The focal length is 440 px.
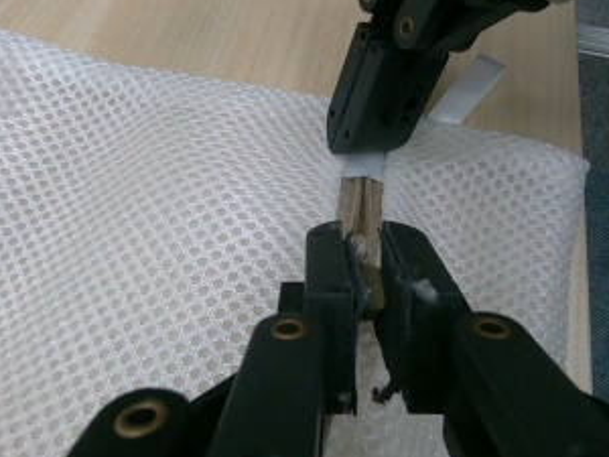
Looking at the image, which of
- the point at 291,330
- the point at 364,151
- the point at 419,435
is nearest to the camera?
the point at 291,330

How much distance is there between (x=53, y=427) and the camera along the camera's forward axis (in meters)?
0.119

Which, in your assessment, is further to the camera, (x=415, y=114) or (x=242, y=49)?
(x=242, y=49)

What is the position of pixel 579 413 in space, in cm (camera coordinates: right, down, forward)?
(3.2, 2.2, 5.0)

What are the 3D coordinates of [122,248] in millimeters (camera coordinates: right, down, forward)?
(-56, 6, 139)

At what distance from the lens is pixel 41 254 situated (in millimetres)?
139

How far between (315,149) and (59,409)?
0.349 ft

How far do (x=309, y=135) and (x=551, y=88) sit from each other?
10.1 centimetres

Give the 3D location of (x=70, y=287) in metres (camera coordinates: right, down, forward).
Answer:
(-0.070, 0.018, 0.135)

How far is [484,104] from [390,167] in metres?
0.053

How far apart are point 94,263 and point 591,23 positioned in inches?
61.07

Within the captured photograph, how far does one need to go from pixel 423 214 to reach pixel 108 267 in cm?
9.8

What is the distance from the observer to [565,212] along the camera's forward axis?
0.134 m

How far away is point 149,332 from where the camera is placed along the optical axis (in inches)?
5.09

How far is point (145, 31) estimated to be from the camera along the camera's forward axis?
18.1 centimetres

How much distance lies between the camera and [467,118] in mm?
163

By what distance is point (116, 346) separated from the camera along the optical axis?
0.417 ft

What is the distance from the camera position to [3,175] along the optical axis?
0.150 m

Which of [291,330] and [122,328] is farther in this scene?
[122,328]

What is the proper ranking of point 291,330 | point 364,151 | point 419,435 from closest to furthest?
point 291,330
point 419,435
point 364,151

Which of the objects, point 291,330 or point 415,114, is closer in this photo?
point 291,330

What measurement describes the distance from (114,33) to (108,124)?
48 millimetres

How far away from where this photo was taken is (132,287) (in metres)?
0.134
